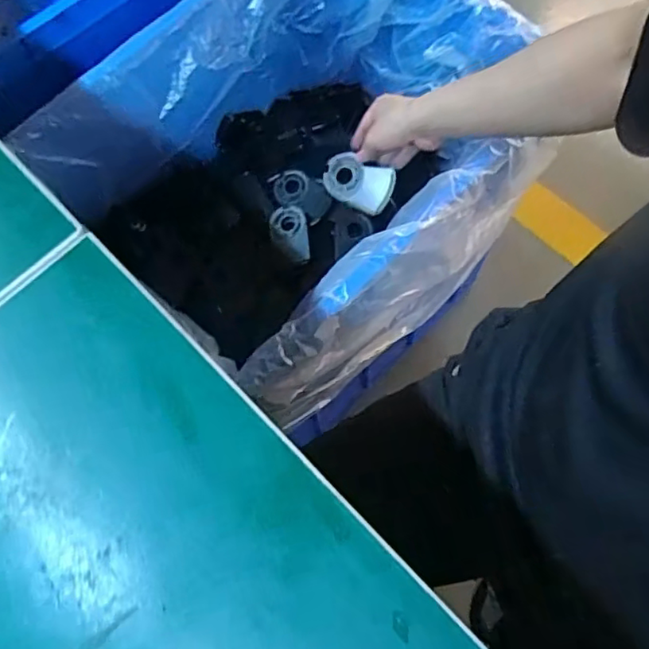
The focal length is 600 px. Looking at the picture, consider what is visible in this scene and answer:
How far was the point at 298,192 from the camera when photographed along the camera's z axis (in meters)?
0.858

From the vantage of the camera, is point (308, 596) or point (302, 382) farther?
point (302, 382)

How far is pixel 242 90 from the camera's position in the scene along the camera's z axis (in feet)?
2.856

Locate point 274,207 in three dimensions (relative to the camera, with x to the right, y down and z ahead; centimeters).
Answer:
(-7.3, -17.1, 87.3)

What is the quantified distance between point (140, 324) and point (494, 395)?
0.953ft

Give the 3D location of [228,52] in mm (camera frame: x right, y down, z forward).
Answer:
(-125, -356, 779)

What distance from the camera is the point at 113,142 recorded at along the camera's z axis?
0.753 metres

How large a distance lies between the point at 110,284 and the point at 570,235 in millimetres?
1220

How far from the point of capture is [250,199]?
0.869 meters

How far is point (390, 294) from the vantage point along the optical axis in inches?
26.05

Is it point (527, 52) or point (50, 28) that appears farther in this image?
point (50, 28)

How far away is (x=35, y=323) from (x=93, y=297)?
2.9cm

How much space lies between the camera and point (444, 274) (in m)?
0.715

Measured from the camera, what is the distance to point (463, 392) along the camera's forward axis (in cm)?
50.7

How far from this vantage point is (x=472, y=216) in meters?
0.680

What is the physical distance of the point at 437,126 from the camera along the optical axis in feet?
1.987

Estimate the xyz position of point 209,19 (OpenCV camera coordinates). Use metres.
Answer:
(-0.143, -0.380, 0.743)

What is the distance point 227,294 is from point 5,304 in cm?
55.4

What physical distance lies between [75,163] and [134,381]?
1.833 ft

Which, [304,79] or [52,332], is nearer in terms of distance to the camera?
[52,332]

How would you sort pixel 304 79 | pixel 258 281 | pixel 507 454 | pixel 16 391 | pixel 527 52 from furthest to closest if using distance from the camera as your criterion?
pixel 304 79
pixel 258 281
pixel 527 52
pixel 507 454
pixel 16 391

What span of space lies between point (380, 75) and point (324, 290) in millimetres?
475

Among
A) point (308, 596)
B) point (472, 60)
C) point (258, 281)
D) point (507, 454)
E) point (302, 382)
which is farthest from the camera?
point (258, 281)
